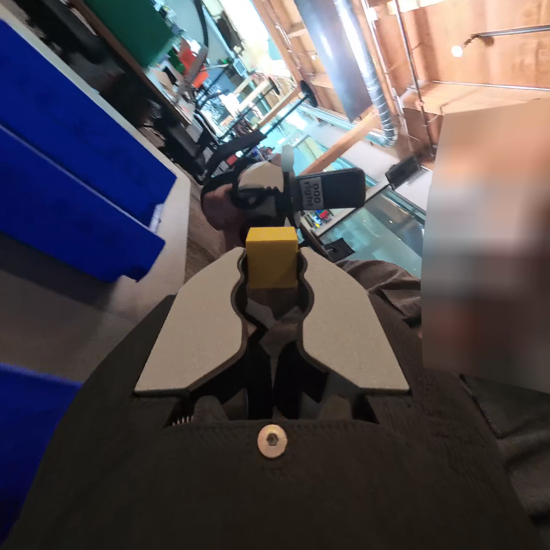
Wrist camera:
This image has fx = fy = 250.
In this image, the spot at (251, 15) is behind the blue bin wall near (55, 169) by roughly 182in.
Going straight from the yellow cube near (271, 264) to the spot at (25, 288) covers 10in.
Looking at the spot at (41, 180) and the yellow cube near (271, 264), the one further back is the spot at (41, 180).
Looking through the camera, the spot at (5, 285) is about 9in away.
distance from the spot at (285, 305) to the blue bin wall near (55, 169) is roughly 14in
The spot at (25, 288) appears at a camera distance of 9in.
